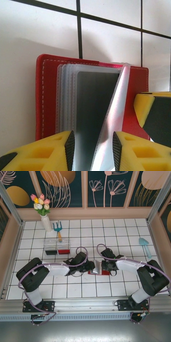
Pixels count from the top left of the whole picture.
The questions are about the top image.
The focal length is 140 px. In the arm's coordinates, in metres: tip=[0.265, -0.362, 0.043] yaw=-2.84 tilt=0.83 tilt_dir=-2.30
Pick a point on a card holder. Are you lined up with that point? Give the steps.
Card holder: pixel (46, 107)
Where the gripper would land if it went straight down: (80, 131)
Error right in the image ~ -0.021 m
Error up in the image ~ 0.019 m
Image right, in the arm's axes = (cos(yaw), sin(yaw)) = (cos(-2.84), sin(-2.84)) = (-0.955, -0.297)
Image up, in the arm's axes = (-sin(yaw), cos(yaw)) = (0.297, -0.955)
Move = error right * image right + error up * image up = -0.021 * (-0.955, -0.297) + 0.019 * (0.297, -0.955) = (0.026, -0.012) m
New position = tip + move = (0.265, -0.362) + (0.026, -0.012) = (0.291, -0.374) m
Distance to move = sqrt(0.026**2 + (-0.012)**2) = 0.029 m
Lined up (within 0.02 m)? 0.029 >= 0.02, so no
